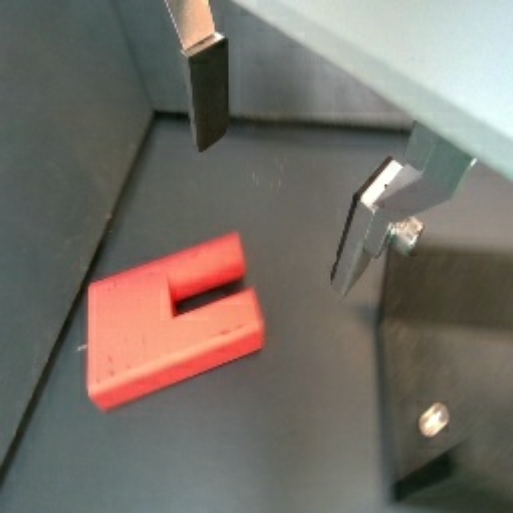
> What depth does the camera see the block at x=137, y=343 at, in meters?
about 0.182 m
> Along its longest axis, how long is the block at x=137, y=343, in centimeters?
about 9.9 cm
